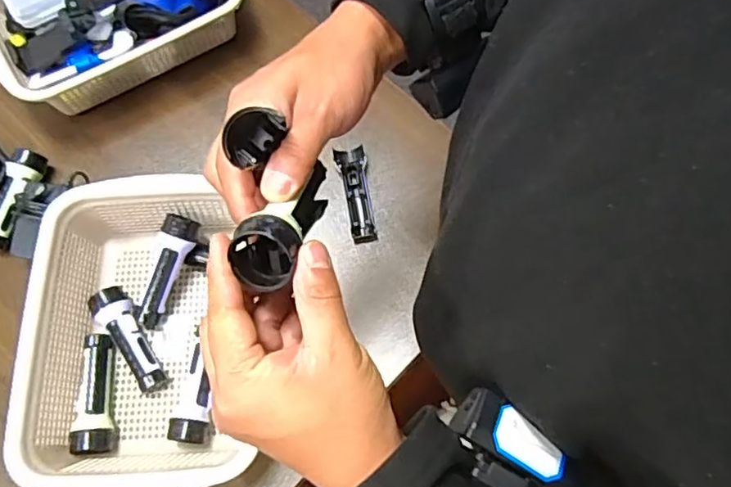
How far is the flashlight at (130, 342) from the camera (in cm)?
56.0
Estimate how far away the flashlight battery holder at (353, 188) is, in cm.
62.7
